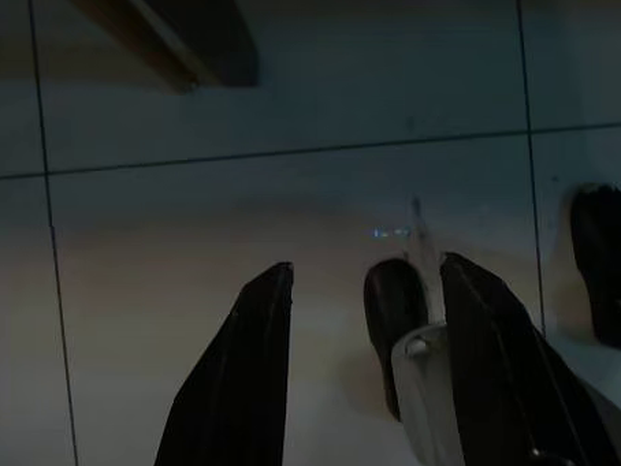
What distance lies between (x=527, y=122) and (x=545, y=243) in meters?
0.146

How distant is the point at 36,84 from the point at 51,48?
0.046m

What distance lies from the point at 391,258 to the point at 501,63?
265 millimetres

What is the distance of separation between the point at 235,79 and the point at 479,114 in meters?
0.285

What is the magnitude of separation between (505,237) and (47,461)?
61.1cm

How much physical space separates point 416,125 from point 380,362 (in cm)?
28.5

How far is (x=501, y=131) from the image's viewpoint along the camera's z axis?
64.5 centimetres

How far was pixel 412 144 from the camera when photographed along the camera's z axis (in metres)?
0.647

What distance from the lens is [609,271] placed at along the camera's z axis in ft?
2.091

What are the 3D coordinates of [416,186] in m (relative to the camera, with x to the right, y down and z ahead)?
(0.124, -0.055, 0.651)

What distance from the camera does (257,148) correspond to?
0.651 meters

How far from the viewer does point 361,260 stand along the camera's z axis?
25.96 inches

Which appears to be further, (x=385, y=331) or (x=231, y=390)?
(x=385, y=331)

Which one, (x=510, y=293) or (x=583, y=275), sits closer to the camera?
(x=510, y=293)

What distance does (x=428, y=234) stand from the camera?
65.6 centimetres

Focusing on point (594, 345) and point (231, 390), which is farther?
point (594, 345)

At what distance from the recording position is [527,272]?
2.162ft

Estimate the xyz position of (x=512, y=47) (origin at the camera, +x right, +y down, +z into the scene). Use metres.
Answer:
(0.238, -0.220, 0.639)

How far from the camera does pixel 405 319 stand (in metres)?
0.636

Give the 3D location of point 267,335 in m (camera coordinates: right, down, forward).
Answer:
(-0.007, 0.016, 0.088)

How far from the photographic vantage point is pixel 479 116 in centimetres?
64.4
